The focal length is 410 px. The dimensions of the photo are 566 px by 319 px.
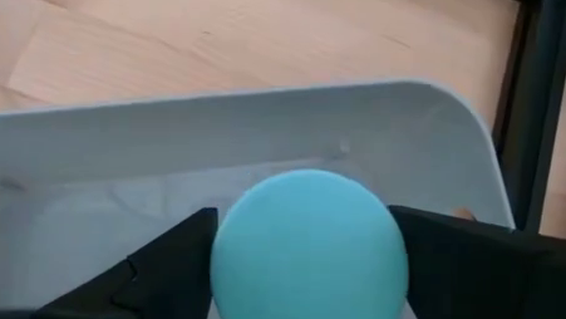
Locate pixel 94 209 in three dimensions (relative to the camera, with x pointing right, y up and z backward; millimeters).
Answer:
(-84, -22, -177)

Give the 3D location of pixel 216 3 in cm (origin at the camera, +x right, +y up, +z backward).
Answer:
(-3.5, 8.1, -20.9)

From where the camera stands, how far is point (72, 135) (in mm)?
122

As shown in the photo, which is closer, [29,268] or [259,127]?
[259,127]

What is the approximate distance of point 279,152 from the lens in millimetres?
180

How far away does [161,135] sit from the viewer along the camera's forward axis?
13.4cm

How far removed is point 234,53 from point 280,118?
0.084 metres

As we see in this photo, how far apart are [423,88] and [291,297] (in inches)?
2.94

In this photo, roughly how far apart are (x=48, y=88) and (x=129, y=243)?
83 millimetres

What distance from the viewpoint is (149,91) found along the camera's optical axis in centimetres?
19.4

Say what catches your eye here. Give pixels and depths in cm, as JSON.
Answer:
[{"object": "teal cylinder", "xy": [308, 269], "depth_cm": 8.7}]

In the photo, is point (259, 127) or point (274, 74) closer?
point (259, 127)

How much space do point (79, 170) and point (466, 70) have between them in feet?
0.652

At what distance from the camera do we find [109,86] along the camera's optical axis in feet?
0.628

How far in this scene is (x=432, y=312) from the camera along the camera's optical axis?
0.084 meters

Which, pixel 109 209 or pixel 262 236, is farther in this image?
pixel 109 209

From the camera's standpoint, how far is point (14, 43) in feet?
0.619

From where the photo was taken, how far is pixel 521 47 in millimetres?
222
